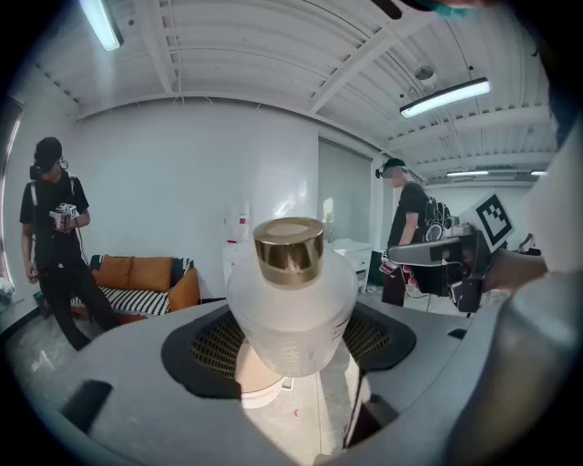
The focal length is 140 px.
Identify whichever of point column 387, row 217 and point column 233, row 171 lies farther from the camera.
Point column 387, row 217.
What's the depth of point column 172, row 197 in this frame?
128 cm.
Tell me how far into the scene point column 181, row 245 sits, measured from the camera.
137 cm.
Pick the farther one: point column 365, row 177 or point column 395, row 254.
Point column 365, row 177.
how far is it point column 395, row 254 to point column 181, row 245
190 cm.
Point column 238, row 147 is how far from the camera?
153 cm.
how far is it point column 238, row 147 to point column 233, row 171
33 cm.
